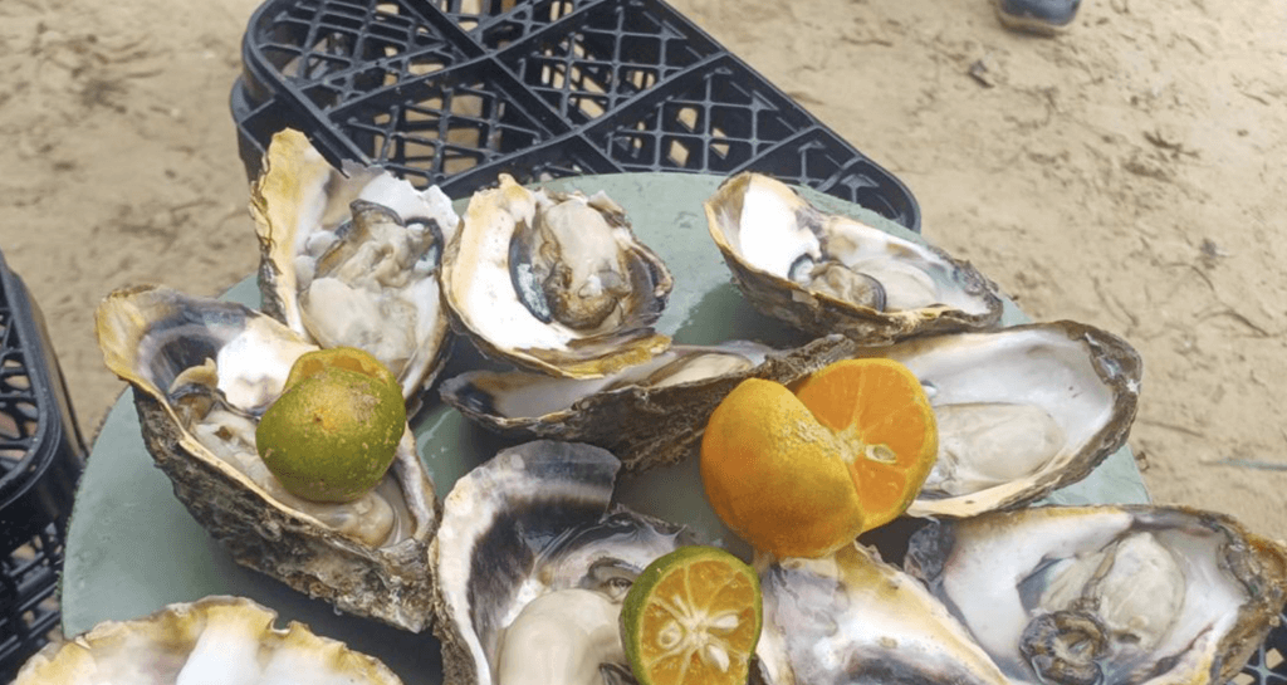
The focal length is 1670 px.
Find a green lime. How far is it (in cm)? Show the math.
Location: (332, 432)
Opposite edges: (269, 470), (400, 391)
Size in pixels = √((400 − 269)² + (470 − 391)²) = 153 px
Physical size ≈ 3.4 cm
Depth = focal length × physical size / size in pixels = 1670 × 3.4 / 153 = 37.1 cm
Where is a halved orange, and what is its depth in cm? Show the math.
Location: (817, 455)
Opposite edges: (706, 495), (933, 414)
Size in pixels = √((933 − 706)² + (495 − 414)²) = 241 px
Physical size ≈ 5.5 cm
Depth = focal length × physical size / size in pixels = 1670 × 5.5 / 241 = 38.1 cm
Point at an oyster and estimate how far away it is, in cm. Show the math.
Location: (631, 399)
Opposite edges: (453, 406), (851, 348)
Size in pixels = √((851 − 453)² + (406 − 348)²) = 402 px
Physical size ≈ 9.7 cm
Depth = focal length × physical size / size in pixels = 1670 × 9.7 / 402 = 40.3 cm
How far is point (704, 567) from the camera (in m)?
0.35
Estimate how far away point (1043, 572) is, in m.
0.40
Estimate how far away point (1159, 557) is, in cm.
39.8
